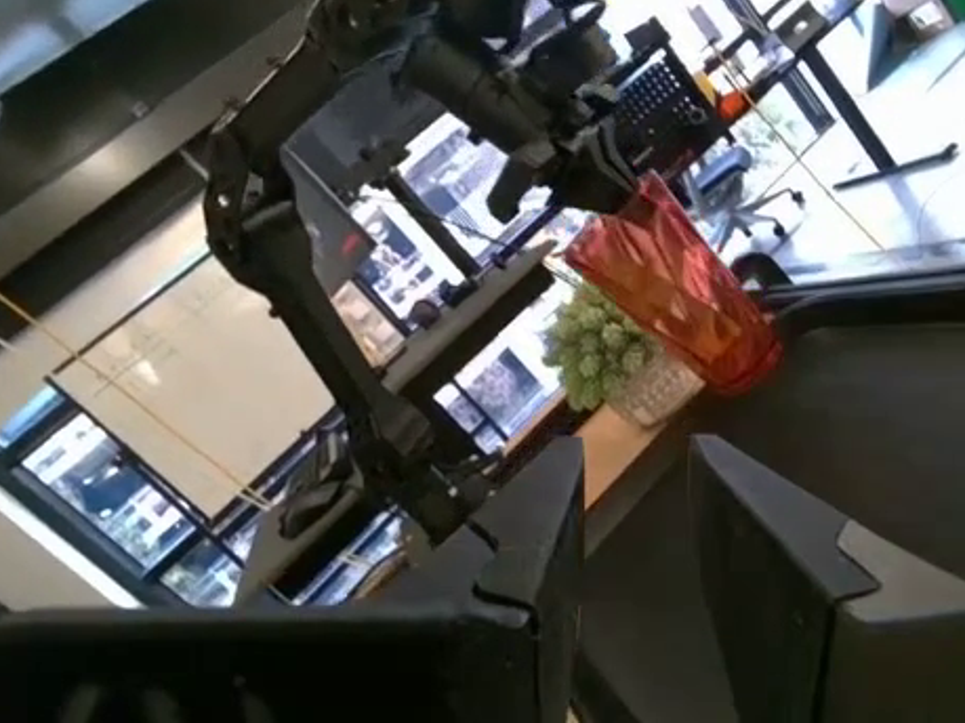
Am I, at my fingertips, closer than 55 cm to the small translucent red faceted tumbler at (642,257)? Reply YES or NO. YES
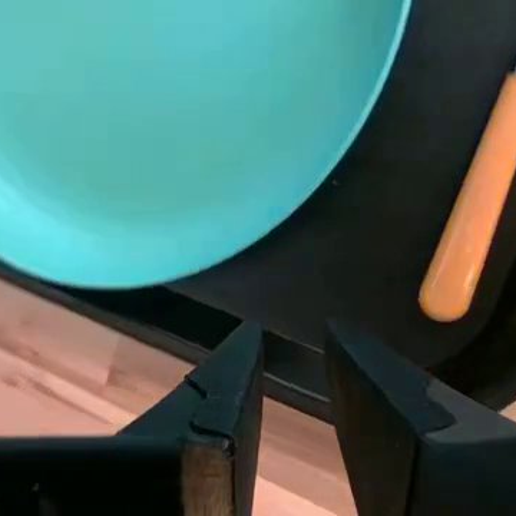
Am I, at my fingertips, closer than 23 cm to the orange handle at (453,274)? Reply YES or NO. YES
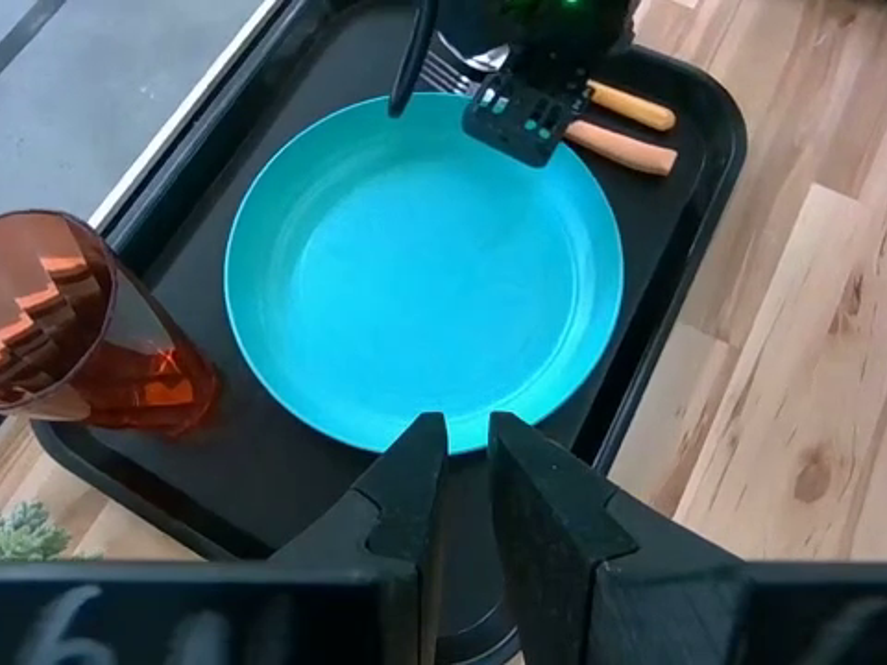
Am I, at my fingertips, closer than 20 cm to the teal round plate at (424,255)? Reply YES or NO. NO
